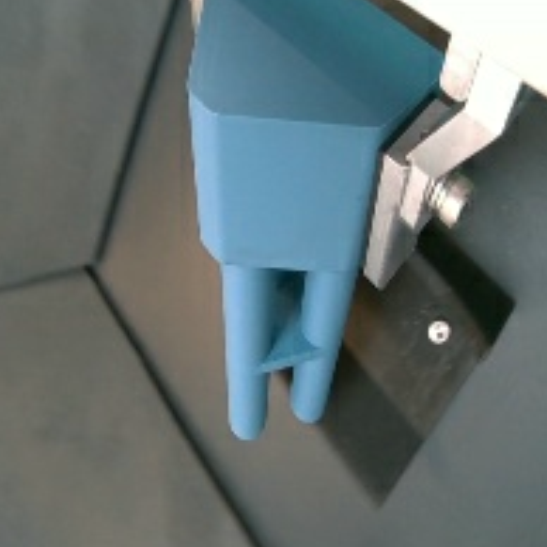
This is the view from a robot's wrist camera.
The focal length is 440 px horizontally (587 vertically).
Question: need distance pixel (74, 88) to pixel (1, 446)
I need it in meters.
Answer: 0.236m

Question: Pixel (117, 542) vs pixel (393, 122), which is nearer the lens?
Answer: pixel (393, 122)

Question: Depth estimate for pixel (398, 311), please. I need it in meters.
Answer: 0.254m

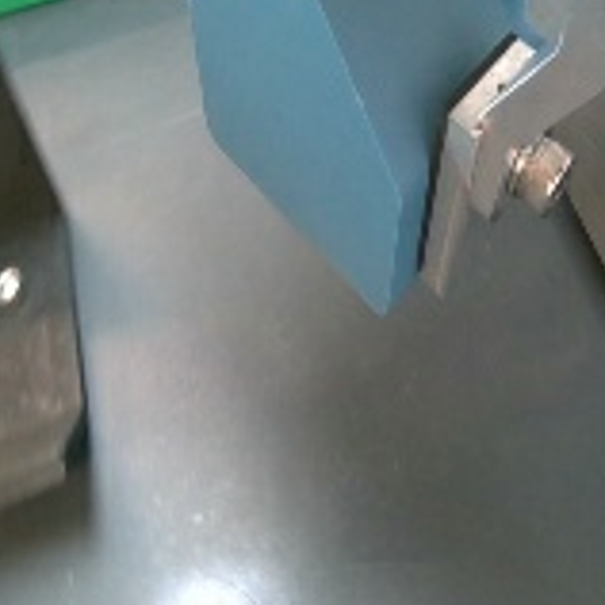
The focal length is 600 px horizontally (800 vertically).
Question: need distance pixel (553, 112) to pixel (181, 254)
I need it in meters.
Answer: 0.179m

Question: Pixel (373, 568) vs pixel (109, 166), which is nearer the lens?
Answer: pixel (373, 568)

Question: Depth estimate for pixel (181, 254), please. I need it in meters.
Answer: 0.252m

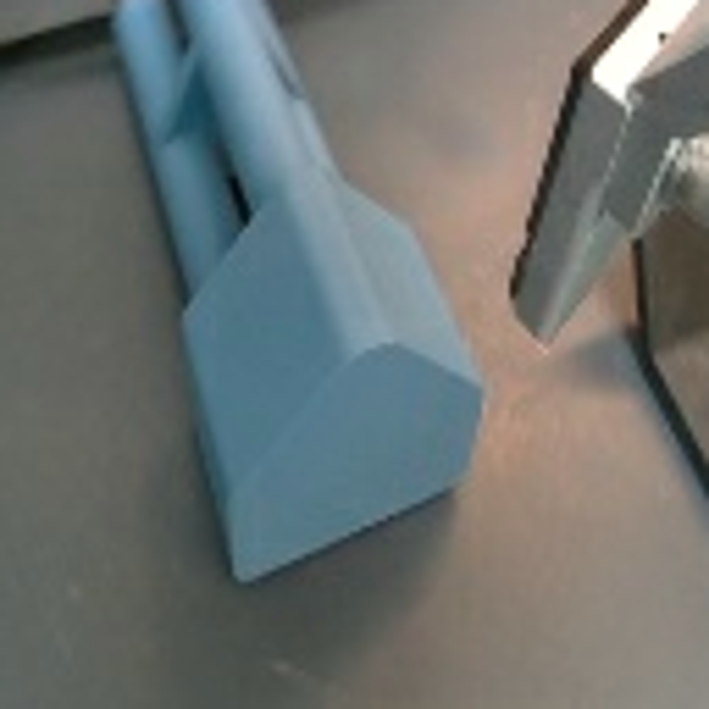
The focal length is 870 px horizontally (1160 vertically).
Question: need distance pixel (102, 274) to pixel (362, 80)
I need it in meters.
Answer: 0.103m

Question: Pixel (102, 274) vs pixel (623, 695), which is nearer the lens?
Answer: pixel (623, 695)

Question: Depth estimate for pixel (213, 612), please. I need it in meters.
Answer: 0.215m

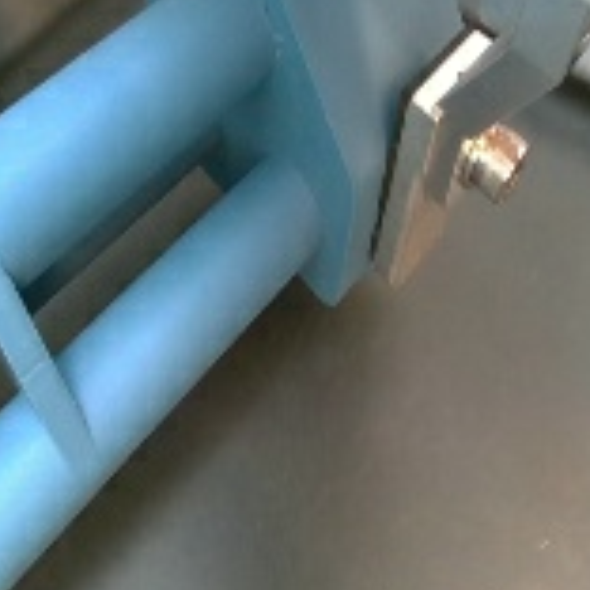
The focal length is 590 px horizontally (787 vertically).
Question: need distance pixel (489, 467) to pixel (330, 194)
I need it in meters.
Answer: 0.065m

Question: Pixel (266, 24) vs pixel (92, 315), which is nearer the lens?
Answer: pixel (266, 24)

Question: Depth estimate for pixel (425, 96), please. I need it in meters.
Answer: 0.112m

